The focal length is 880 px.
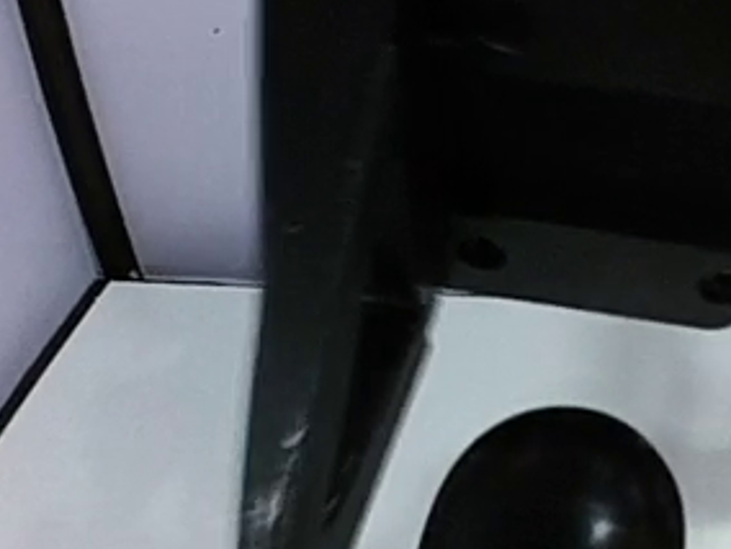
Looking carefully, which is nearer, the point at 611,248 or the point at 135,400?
the point at 611,248

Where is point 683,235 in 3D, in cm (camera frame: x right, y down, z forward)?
(4.9, -0.6, 13.0)

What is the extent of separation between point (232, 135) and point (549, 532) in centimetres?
75.7

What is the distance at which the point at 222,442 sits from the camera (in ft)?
2.18

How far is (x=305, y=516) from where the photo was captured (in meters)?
0.10

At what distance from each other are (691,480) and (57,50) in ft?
2.14

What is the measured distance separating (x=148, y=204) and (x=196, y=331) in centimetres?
16.7

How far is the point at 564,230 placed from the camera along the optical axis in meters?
0.14

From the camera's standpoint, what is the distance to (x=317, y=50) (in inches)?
4.16

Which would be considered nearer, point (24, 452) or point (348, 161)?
point (348, 161)

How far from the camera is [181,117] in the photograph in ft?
2.63

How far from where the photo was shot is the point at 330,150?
3.99 inches

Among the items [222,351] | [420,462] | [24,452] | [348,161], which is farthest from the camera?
[222,351]

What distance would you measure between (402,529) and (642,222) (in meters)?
0.47

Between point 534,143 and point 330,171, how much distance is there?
4.2 centimetres

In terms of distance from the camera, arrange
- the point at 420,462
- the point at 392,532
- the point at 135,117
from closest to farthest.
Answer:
the point at 392,532 < the point at 420,462 < the point at 135,117

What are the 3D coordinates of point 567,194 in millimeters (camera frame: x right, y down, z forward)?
(31, -13, 135)

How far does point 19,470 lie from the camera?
67.1cm

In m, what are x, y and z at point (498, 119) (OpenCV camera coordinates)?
(0.019, -0.023, 0.127)

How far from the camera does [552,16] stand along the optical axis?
0.352 feet

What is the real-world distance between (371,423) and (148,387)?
2.091ft

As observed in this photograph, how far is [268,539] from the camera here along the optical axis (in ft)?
0.29

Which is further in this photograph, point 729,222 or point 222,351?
point 222,351
